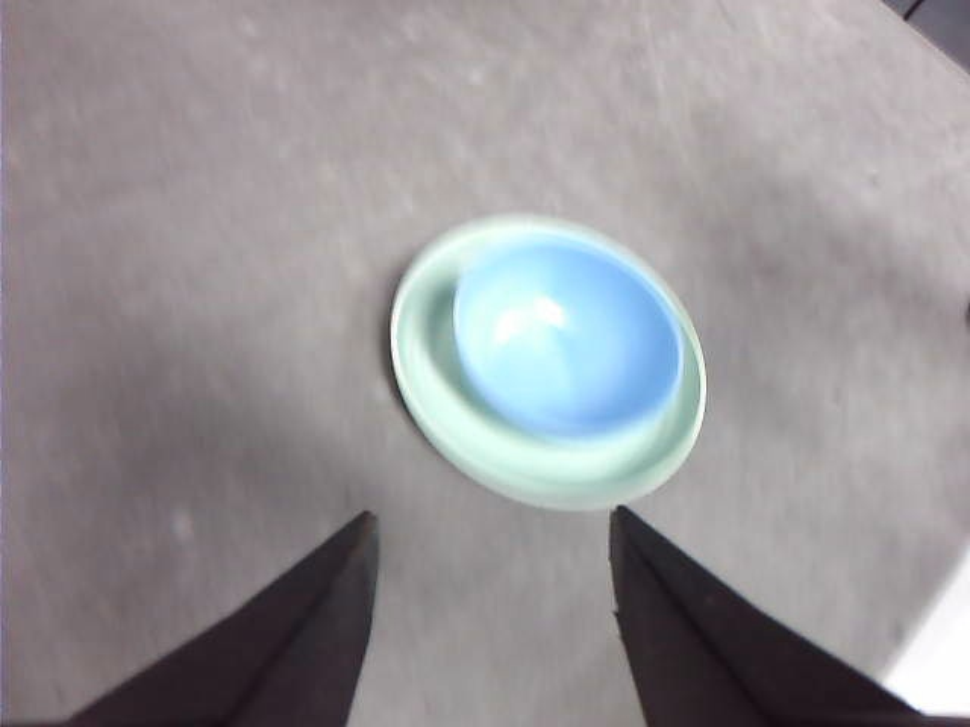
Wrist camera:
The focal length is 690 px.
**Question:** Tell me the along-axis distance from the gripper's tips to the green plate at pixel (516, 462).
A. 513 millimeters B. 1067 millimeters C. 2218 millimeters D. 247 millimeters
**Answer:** D. 247 millimeters

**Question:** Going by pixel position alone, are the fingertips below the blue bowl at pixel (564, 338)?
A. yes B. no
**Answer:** A. yes

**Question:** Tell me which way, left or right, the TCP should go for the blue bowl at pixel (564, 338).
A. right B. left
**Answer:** A. right

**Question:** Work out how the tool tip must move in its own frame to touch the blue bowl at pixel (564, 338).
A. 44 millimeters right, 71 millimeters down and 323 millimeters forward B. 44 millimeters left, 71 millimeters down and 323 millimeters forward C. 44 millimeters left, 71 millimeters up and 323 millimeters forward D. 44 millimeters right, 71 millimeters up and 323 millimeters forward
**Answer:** A. 44 millimeters right, 71 millimeters down and 323 millimeters forward

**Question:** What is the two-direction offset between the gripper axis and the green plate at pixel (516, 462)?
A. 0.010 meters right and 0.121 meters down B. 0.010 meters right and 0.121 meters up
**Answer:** A. 0.010 meters right and 0.121 meters down

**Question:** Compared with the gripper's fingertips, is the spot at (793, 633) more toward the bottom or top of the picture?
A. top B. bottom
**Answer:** B. bottom

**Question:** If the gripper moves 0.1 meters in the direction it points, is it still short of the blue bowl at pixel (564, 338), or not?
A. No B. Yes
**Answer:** B. Yes

